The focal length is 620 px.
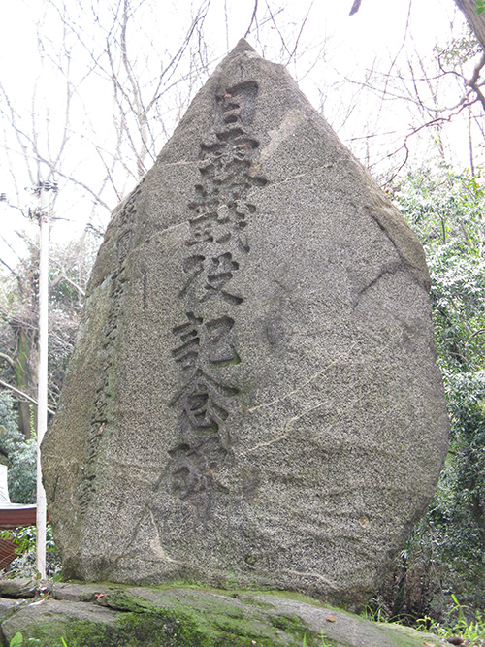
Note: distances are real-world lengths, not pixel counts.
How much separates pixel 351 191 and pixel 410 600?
13.3ft

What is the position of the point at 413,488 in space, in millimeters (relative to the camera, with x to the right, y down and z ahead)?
(731, 704, 2641)

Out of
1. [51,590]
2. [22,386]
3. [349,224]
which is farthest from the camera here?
[22,386]

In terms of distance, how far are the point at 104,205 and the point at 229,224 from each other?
7770mm

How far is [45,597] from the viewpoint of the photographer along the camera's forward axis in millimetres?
2502

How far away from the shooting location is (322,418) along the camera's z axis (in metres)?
2.65

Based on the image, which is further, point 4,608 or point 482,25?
point 482,25

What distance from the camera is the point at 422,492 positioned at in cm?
266

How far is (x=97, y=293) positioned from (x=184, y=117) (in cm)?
115

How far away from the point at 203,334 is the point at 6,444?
39.7ft

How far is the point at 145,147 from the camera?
9359 millimetres

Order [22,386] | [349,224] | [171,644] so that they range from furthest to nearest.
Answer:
[22,386] > [349,224] > [171,644]

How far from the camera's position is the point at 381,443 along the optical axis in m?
2.64

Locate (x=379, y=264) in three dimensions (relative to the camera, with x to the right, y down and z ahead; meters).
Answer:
(0.66, -0.28, 2.98)

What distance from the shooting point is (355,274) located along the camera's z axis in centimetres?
293

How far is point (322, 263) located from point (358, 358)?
19.7 inches

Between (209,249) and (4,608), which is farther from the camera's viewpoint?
(209,249)

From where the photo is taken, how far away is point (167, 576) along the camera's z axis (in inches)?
99.8

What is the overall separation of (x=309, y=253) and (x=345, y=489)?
111cm

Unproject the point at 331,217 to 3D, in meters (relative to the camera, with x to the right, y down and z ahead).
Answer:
(0.44, -0.52, 3.04)

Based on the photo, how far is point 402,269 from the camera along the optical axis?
304 cm

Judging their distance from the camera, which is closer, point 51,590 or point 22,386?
point 51,590

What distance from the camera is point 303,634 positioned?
2.13 m
